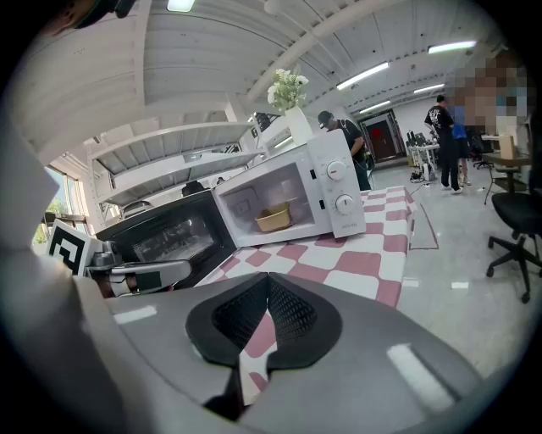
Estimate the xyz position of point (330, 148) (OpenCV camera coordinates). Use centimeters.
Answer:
(12.2, -13.1, 23.4)

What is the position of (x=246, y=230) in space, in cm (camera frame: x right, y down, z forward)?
(-10.1, 7.1, 50.3)

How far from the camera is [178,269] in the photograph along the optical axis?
137 mm

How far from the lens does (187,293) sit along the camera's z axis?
0.197 ft

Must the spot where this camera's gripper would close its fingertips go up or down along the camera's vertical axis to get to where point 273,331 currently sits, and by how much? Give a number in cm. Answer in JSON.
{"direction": "down", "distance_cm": 12.1}

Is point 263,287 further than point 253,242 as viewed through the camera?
No

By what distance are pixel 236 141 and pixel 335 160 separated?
2.12 meters

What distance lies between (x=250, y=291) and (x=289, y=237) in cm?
30.5

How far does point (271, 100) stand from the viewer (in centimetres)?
38.9

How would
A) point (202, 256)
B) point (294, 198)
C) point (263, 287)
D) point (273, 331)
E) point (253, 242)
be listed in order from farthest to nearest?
point (294, 198), point (253, 242), point (202, 256), point (273, 331), point (263, 287)

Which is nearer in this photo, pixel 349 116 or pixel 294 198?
pixel 294 198

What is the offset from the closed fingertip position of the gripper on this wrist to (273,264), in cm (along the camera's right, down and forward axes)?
(1.4, 8.2, 20.8)

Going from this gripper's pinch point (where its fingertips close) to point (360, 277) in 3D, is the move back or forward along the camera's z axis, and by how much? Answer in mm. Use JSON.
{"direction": "forward", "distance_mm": 71}

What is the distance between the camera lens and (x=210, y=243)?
387 millimetres

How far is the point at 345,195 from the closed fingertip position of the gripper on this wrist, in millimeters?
238

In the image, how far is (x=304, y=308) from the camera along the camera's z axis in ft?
0.20

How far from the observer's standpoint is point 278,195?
2.068 feet

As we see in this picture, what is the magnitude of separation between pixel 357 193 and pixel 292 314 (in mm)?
266

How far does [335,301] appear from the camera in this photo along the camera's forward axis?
0.06 meters

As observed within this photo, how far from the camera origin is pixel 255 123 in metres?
1.56

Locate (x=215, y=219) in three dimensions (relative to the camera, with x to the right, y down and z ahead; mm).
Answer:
(-186, 26, 407)

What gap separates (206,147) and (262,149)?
88.8 centimetres

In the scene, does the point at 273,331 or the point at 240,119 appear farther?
the point at 240,119

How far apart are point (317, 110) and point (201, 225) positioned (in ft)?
15.59

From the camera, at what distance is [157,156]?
1219 mm

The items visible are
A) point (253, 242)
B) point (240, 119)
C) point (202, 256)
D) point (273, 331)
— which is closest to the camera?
point (273, 331)

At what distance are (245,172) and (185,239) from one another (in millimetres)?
258
